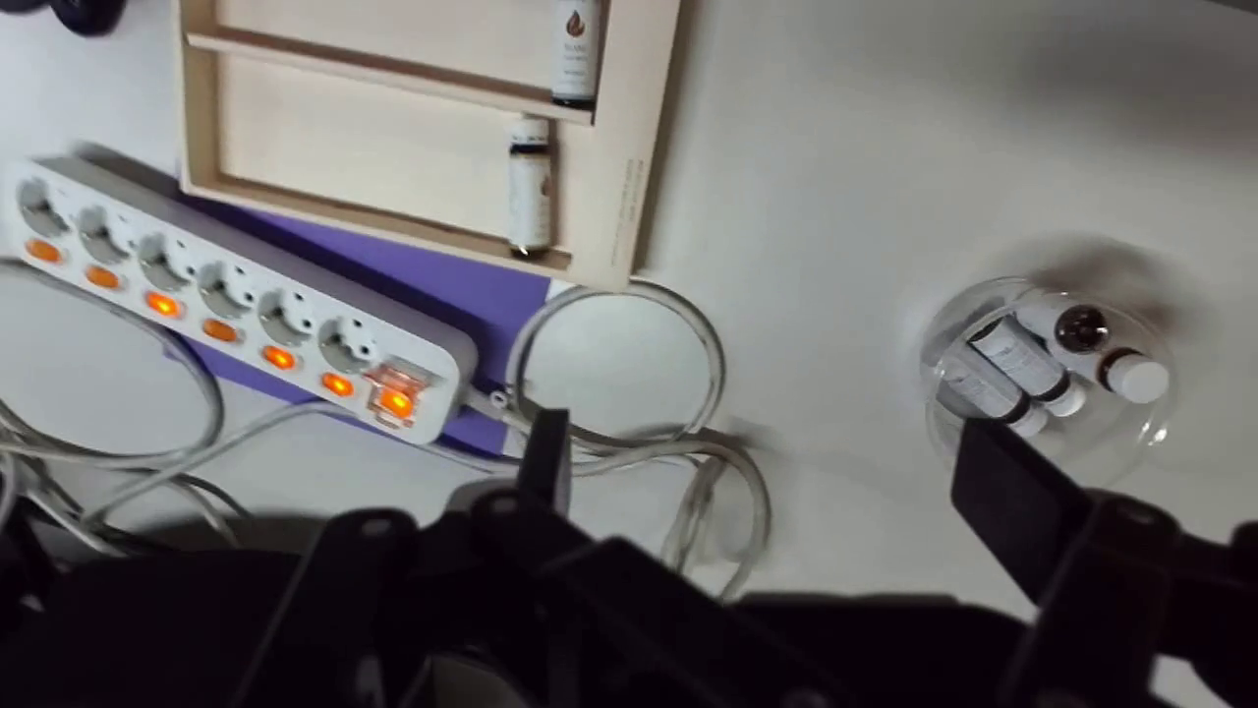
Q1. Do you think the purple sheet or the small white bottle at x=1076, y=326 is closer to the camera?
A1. small white bottle

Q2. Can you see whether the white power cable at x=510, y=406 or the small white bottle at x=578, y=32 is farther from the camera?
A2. white power cable

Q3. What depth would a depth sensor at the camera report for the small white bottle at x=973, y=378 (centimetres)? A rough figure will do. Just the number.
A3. 42

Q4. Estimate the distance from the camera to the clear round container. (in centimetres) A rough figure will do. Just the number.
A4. 44

